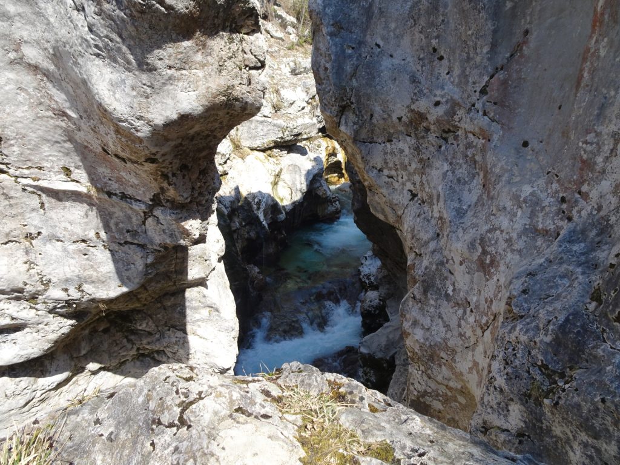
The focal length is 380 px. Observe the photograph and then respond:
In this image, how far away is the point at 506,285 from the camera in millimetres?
3146

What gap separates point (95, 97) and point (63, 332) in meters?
2.59

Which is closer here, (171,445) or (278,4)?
(171,445)

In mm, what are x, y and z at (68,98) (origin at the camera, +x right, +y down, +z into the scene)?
(-2053, -1141, 3225)

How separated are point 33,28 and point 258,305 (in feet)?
29.0

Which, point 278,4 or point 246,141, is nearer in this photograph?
point 246,141

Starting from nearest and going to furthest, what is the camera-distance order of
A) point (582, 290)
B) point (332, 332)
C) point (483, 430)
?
1. point (582, 290)
2. point (483, 430)
3. point (332, 332)

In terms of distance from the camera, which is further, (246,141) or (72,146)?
(246,141)

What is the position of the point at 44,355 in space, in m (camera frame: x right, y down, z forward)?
(-2.90, 1.34, 4.14)

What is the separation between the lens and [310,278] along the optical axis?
1209 cm

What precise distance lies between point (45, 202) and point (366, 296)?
778 centimetres

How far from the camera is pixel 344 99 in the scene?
5.33 m

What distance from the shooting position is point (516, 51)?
354 cm

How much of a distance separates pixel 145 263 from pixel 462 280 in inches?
134

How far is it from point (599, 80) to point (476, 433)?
8.63 ft

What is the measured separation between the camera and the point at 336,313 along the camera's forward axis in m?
10.9

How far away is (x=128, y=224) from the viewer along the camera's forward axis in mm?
3957

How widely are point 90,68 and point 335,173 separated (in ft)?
53.6

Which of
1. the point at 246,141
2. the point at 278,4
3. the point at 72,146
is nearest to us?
the point at 72,146

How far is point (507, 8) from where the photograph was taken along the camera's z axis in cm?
360

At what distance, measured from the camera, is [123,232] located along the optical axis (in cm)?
397

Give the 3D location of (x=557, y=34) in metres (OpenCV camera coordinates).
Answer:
(2.05, -1.64, 3.13)

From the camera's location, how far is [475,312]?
12.3 ft
